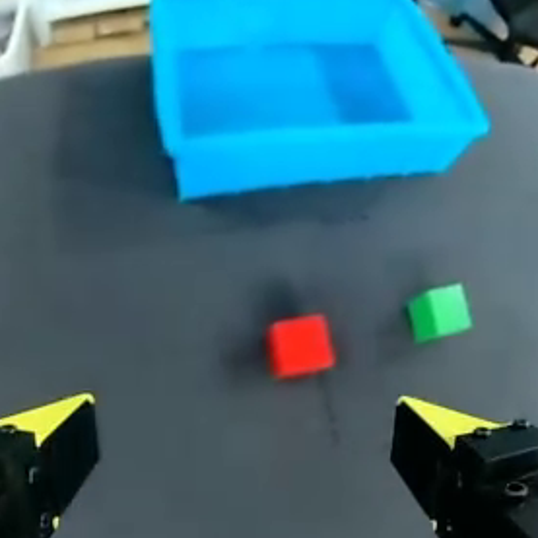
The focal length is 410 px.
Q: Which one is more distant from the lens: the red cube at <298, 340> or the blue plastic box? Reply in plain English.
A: Seen from the camera, of the red cube at <298, 340> and the blue plastic box the further one is the blue plastic box.
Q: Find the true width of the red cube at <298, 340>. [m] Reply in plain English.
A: Side to side, the width of the red cube at <298, 340> is about 0.035 m.
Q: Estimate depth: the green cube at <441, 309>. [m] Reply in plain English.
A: Measured from the camera, the green cube at <441, 309> is 0.243 m away.
